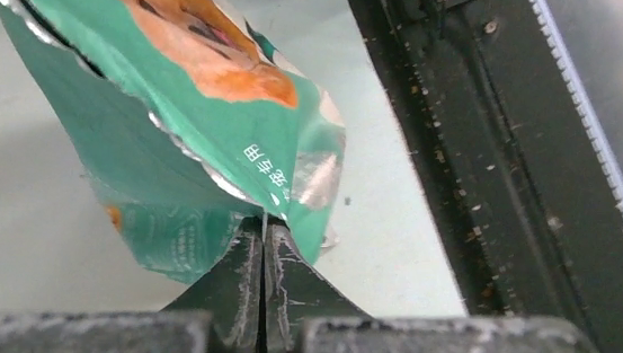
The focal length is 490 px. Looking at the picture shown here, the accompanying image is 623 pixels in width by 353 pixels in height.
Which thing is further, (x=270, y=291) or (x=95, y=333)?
(x=270, y=291)

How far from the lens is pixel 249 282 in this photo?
0.094 meters

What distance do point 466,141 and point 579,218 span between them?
0.114 m

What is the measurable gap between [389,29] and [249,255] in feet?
1.407

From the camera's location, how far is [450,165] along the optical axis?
46.1cm

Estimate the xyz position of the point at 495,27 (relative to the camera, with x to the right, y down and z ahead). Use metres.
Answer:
(0.168, -0.137, 0.457)

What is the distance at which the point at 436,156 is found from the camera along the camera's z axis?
0.474 meters

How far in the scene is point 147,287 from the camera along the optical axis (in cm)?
48.7

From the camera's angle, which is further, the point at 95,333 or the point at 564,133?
the point at 564,133

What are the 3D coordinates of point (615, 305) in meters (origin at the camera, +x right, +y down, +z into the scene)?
(0.256, 0.108, 0.431)

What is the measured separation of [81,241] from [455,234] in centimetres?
38.0

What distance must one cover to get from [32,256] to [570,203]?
537 millimetres

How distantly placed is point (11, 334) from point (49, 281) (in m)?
0.547

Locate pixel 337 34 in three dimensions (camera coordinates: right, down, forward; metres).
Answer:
(0.025, -0.142, 0.486)

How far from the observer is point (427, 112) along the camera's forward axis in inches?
18.54

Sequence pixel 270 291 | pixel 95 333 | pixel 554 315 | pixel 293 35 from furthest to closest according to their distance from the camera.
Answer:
pixel 293 35, pixel 554 315, pixel 270 291, pixel 95 333

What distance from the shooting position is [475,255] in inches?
18.20

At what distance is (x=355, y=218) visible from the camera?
47.0cm

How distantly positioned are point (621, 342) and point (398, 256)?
0.193 m

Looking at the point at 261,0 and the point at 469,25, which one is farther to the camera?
the point at 261,0

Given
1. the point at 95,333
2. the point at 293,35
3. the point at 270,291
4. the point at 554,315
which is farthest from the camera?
the point at 293,35

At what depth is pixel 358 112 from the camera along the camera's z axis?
47.9cm

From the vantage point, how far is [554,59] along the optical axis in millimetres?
451
